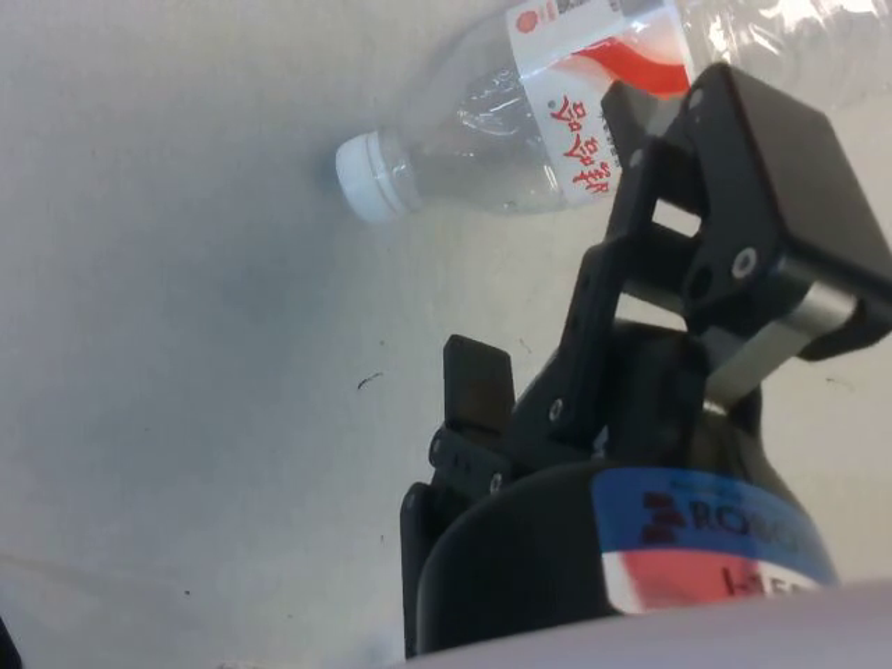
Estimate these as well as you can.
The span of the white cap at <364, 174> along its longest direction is 3.1 cm.
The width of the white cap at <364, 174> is 1.9 cm.
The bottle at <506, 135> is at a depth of 27.0 cm.
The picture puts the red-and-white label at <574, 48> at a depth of 25.6 cm.
